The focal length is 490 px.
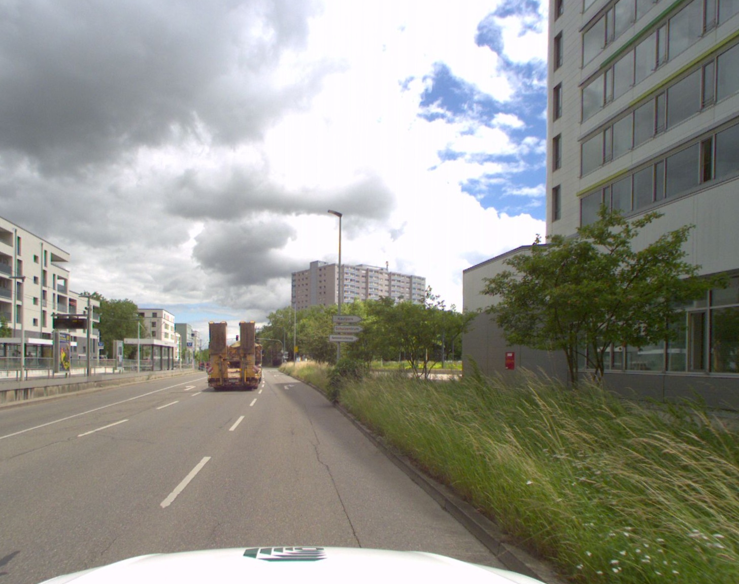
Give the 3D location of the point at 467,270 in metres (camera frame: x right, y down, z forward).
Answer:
(4.76, -0.96, 27.16)

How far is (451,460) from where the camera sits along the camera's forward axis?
5.29 m

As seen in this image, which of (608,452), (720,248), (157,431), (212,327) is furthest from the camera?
(212,327)

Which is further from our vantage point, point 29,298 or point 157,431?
point 29,298

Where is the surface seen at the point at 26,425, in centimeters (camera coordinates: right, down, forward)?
(-861, 323, 1072)

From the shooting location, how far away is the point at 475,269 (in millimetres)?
26341

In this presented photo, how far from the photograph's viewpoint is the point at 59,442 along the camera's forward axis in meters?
8.32

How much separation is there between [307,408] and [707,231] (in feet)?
39.0

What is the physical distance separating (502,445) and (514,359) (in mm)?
18177

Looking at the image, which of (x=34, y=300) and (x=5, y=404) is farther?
(x=34, y=300)

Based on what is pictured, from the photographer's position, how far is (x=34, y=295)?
60.2 m

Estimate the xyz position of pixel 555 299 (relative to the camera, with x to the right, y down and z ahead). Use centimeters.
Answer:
(293, 18, 885)

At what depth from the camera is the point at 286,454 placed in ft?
25.6

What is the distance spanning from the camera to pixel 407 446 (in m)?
7.13

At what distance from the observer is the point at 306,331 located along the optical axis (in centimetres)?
5763

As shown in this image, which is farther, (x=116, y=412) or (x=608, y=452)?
(x=116, y=412)

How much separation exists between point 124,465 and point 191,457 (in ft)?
3.58

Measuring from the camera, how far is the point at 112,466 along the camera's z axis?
6565 mm

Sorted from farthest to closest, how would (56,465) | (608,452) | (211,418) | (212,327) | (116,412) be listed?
(212,327) > (116,412) > (211,418) > (56,465) > (608,452)

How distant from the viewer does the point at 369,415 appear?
987cm

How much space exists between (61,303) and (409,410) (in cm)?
7963

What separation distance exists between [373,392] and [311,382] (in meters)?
19.7

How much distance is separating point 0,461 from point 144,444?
2.42 meters
